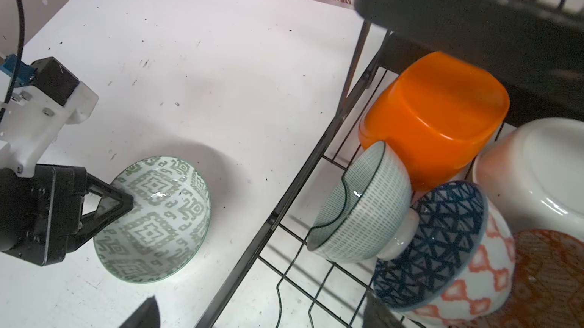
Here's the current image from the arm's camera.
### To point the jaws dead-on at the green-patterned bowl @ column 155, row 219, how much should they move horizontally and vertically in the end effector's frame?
118 millimetres to the left; 96 millimetres down

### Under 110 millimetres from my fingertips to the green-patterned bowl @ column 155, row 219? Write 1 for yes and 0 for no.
0

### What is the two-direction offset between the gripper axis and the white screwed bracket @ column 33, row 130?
170 millimetres to the left; 23 millimetres up

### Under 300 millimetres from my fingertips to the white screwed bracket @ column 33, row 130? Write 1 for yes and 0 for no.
1

